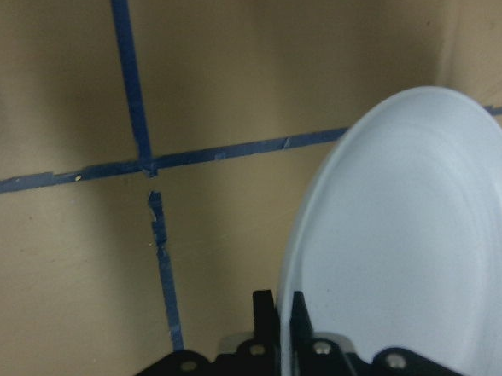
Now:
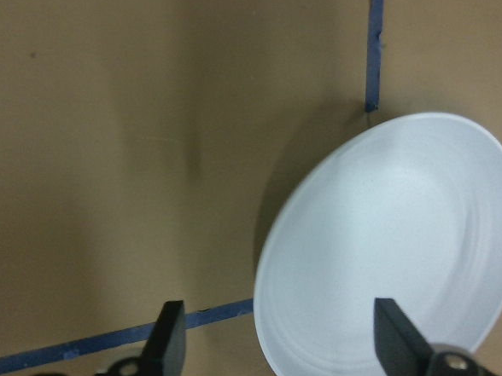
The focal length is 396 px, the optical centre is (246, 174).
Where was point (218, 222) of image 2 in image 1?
[330, 61]
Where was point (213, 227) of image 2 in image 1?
[326, 65]
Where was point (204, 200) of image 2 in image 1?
[321, 42]
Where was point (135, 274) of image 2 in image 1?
[268, 98]
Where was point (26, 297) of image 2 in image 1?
[195, 110]
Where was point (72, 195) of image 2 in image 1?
[230, 31]
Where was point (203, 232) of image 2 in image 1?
[318, 68]
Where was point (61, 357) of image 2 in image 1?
[215, 158]
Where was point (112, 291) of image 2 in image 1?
[251, 110]
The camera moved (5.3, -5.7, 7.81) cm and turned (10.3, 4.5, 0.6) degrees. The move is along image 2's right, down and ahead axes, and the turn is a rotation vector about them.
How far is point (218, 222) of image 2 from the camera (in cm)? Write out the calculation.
In image 1: (330, 61)
Lens distortion: small
With the camera's turn undone = (330, 61) rotated by (-10.3, -4.5, -0.6) degrees = (295, 135)
Parallax in y = 135 − 222 = -87 px
Pixels from centre = 135 − 174 = -39 px
Depth = (focal length × move down − pixels from centre × move ahead) ÷ parallax = (396 × (-5.7) − (-39) × 7.81) ÷ (-87) = (-2257.2 − (-304.59)) ÷ (-87) = -1952.61 ÷ (-87) = 22.4 cm
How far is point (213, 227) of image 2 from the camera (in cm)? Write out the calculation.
In image 1: (326, 65)
Lens distortion: small
With the camera's turn undone = (326, 65) rotated by (-10.3, -4.5, -0.6) degrees = (291, 139)
Parallax in y = 139 − 227 = -88 px
Pixels from centre = 139 − 174 = -35 px
Depth = (focal length × move down − pixels from centre × move ahead) ÷ parallax = (396 × (-5.7) − (-35) × 7.81) ÷ (-88) = (-2257.2 − (-273.35)) ÷ (-88) = -1983.85 ÷ (-88) = 22.5 cm
